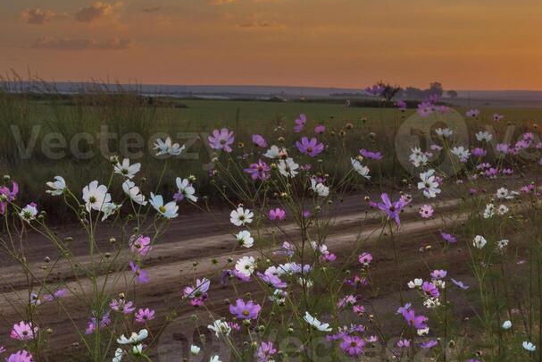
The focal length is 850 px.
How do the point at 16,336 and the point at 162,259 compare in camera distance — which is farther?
the point at 162,259

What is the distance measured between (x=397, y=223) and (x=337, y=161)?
851cm

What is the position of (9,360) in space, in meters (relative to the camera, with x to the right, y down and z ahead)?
(-0.76, 0.52, 2.44)

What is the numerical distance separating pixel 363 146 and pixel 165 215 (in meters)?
12.1

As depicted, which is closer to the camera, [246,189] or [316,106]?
[246,189]

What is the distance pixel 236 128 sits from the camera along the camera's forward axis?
14576 millimetres

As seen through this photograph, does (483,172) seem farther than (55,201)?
No

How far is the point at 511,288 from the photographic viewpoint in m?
5.42

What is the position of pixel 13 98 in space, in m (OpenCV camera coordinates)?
(-3.84, -1.22, 12.53)

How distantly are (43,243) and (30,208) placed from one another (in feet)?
17.8

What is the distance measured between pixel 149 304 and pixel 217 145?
2805mm

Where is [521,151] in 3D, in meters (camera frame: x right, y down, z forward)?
(1.83, -0.22, 6.23)

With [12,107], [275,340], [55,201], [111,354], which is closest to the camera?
[275,340]

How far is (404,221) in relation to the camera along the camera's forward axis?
9032 millimetres

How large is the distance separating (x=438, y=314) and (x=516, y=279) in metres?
1.66

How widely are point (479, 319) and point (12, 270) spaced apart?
393cm

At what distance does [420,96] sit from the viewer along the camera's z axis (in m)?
4.70

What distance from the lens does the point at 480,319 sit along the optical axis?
14.5 ft

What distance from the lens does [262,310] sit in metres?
4.08

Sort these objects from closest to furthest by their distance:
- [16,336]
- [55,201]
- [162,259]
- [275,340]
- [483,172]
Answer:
1. [16,336]
2. [275,340]
3. [483,172]
4. [162,259]
5. [55,201]

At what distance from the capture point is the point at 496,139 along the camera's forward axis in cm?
931

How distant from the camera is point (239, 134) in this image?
589 inches

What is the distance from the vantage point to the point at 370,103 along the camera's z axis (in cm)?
505
